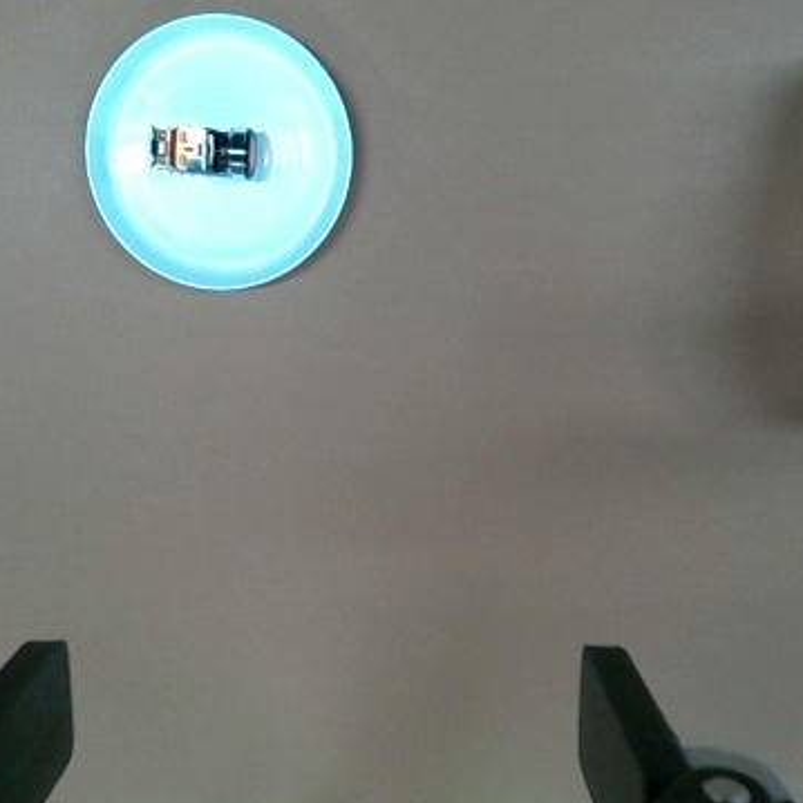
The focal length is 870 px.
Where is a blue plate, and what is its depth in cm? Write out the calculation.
Pixel: (211, 70)
Opposite edges: (219, 14), (219, 289)
Span in the image = 289 - 14 = 275 px
Physical span ≈ 18.5 cm
Depth = focal length × physical span / span in the image = 870 × 18.5 / 275 = 58.5 cm
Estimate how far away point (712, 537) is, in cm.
64.0
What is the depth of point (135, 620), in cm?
67.3
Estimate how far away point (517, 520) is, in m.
0.645
